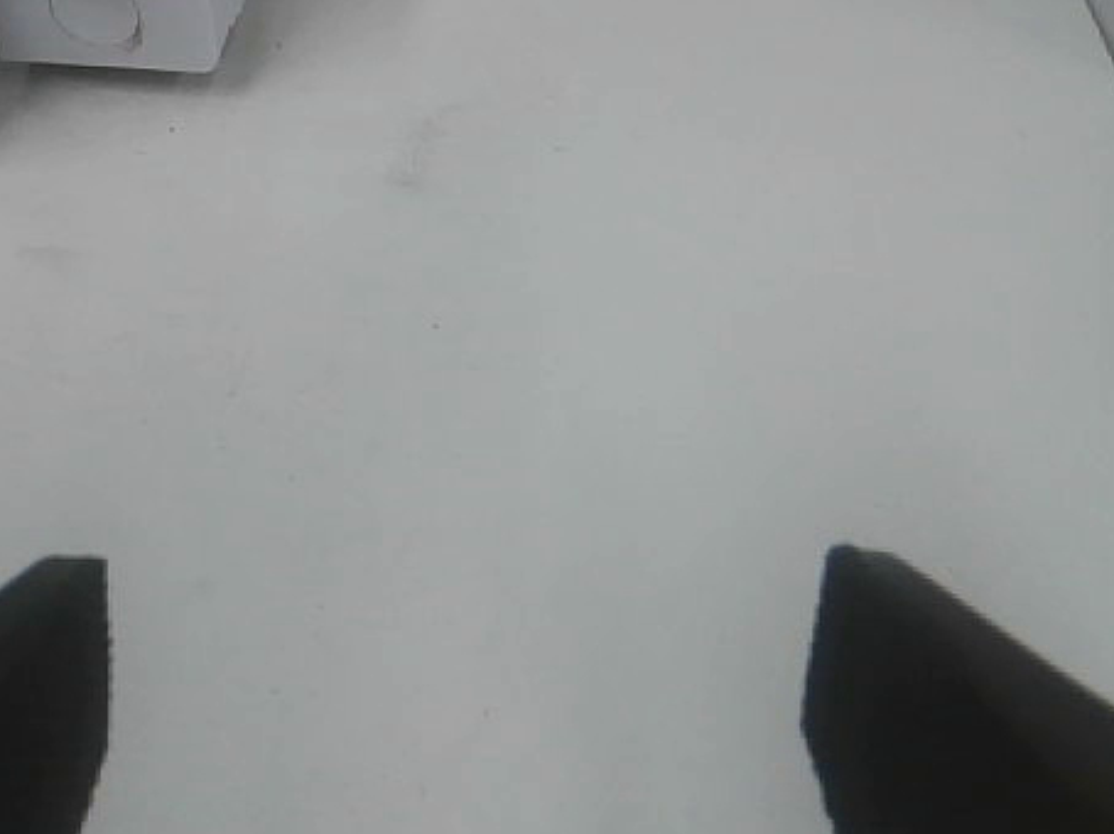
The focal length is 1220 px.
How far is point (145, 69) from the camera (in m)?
0.542
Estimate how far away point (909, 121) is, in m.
0.534
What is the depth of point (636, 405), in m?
0.434
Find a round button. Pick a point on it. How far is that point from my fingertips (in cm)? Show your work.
Where the fingertips would meet: pixel (463, 642), depth ≈ 12.0 cm
Round button: pixel (94, 8), depth ≈ 49.3 cm
Forward = object depth - fingertip depth = 49.3 - 12.0 = 37.3 cm
Right of the fingertips ≈ -14.7 cm
Down from the fingertips ≈ -15.8 cm
Distance = √(forward² + right² + down²) = √(37.3² + (-14.7)² + (-15.8)²) = 43.1 cm
